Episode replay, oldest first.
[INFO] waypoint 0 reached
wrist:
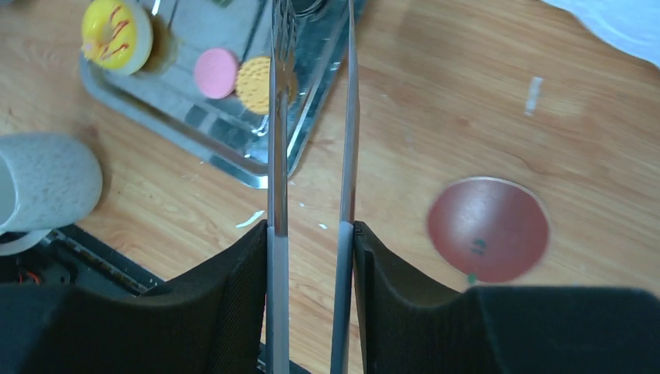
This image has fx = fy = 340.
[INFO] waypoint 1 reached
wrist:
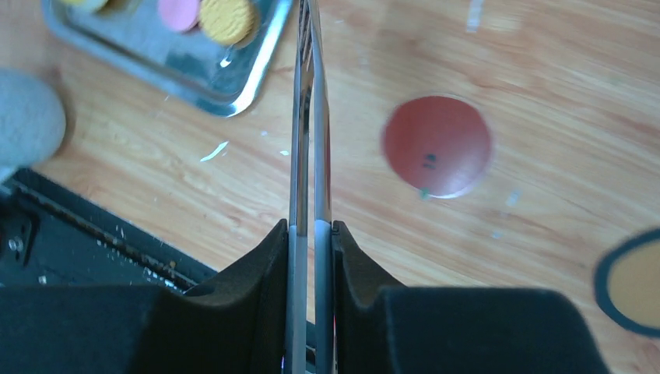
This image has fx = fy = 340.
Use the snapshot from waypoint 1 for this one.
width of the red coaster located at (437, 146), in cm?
8.6
